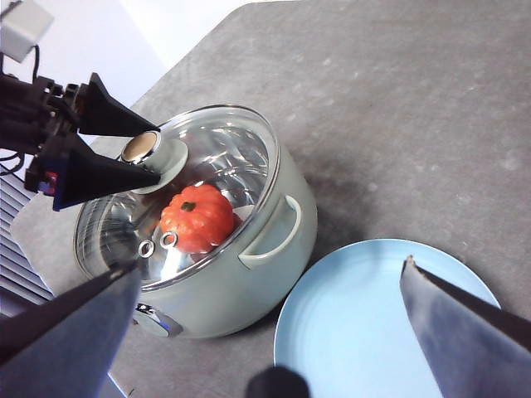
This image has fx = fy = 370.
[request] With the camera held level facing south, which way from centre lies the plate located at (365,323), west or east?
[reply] West
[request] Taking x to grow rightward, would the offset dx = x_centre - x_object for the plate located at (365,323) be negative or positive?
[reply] Negative
